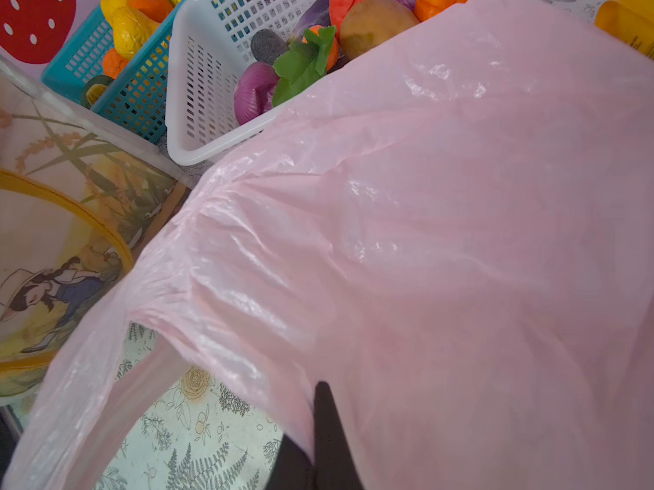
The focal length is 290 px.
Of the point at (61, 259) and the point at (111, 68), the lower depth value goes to the point at (61, 259).
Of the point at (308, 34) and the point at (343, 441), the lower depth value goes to the point at (343, 441).
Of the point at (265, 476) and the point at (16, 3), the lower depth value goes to the point at (265, 476).
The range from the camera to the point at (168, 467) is 0.291 meters.
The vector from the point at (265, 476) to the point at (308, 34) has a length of 0.370 meters.
